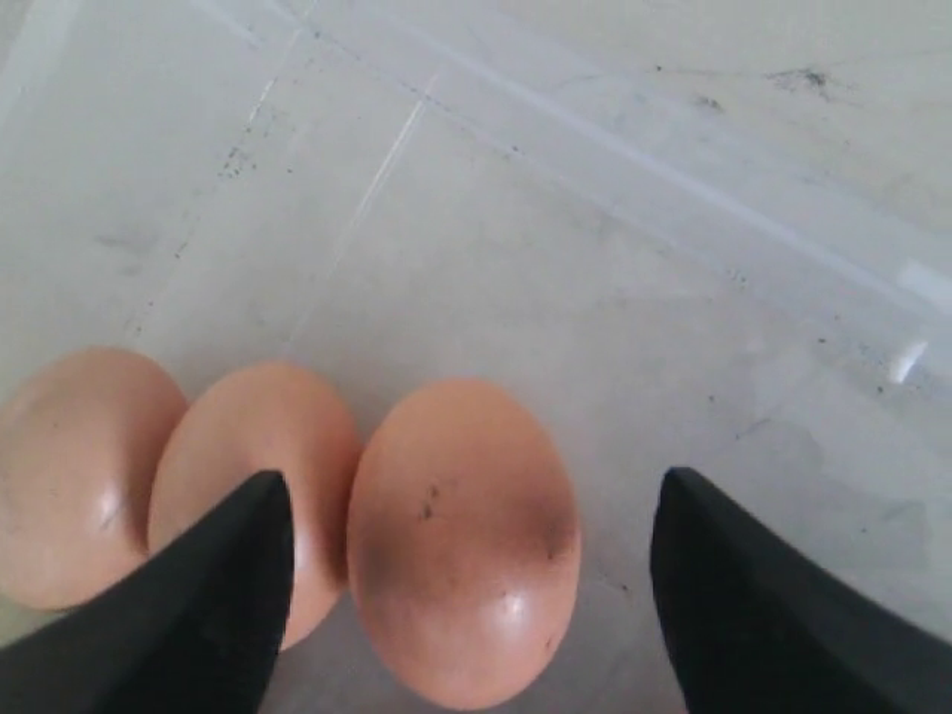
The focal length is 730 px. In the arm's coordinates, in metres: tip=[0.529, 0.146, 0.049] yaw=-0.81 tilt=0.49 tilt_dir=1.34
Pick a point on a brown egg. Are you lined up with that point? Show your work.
Brown egg: pixel (464, 536)
Where the gripper would land: (470, 521)
Gap right in the picture ≈ 0.001 m
Gap up in the picture ≈ -0.002 m
Picture right, in the arm's axes = (cos(yaw), sin(yaw)) = (cos(-0.81), sin(-0.81)) = (0.689, -0.724)
Picture up, in the arm's axes = (-sin(yaw), cos(yaw)) = (0.724, 0.689)
Move = gap right · picture right + gap up · picture up = 0.001 · (0.689, -0.724) + (-0.002) · (0.724, 0.689) = (-0.001, -0.002) m
Target = tip + move = (0.529, 0.146) + (-0.001, -0.002) = (0.528, 0.144) m
Distance to move = √((-0.001)² + (-0.002)²) = 0.002 m
Lined up (within 0.02 m)? 0.002 < 0.02, so yes
